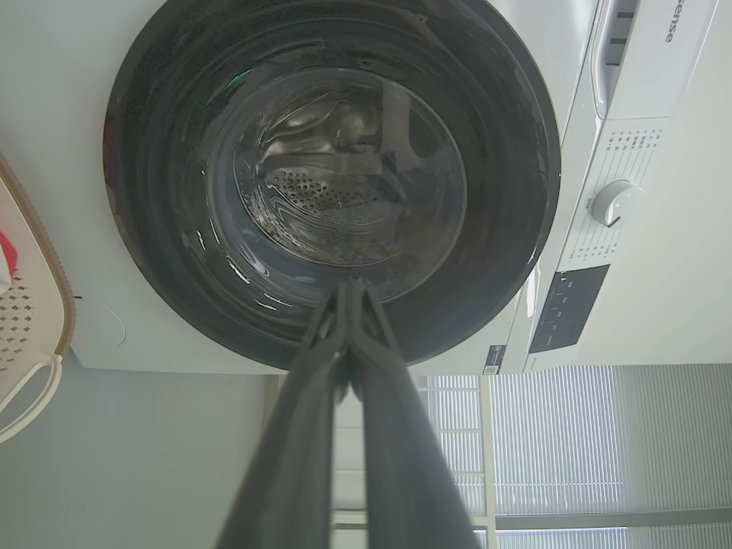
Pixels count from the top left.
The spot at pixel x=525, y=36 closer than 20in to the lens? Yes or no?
yes
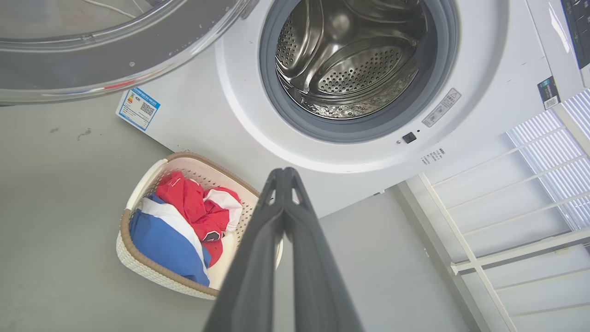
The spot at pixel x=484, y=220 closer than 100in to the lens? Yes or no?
yes
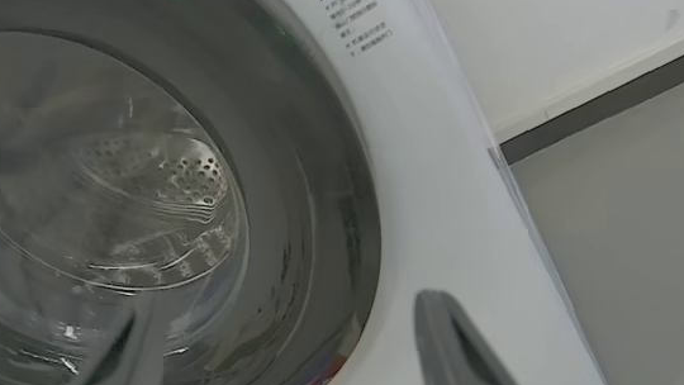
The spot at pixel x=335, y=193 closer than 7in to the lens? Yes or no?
no
